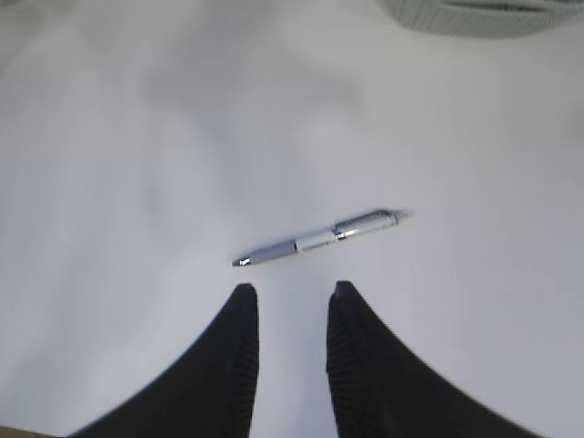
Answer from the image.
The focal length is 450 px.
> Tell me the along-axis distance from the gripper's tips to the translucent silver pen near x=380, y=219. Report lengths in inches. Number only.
8.5
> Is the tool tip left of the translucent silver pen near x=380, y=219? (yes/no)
yes
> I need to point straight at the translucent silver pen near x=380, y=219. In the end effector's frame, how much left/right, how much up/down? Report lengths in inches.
3.0 to the right, 3.4 down
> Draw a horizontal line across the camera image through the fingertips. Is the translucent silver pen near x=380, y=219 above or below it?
above
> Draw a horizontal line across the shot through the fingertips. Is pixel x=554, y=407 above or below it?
below
